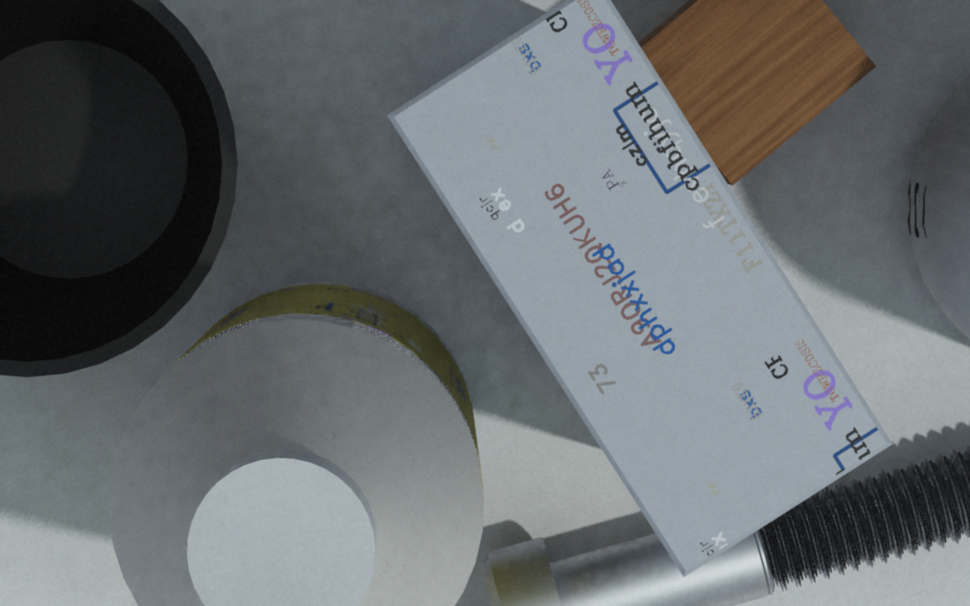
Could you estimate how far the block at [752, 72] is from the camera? The camera sees the block at [752, 72] at a depth of 63.1 cm.
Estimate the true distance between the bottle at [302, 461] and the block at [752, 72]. The distance separating the bottle at [302, 461] and the block at [752, 72] is roughly 17.5 cm.
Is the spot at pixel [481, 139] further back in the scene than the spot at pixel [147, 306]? Nope
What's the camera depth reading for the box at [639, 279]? The box at [639, 279] appears at a camera distance of 49.7 cm.
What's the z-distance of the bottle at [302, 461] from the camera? From the viewpoint of this photo, the bottle at [302, 461] is 49.4 cm away.
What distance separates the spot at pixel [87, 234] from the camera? The spot at pixel [87, 234] lies at roughly 67.3 cm from the camera.
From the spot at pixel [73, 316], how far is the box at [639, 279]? The direct distance between the spot at pixel [73, 316] and the box at [639, 279] works out to 17.7 cm.
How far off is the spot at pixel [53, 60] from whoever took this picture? In camera coordinates, the spot at pixel [53, 60] has a depth of 67.0 cm.
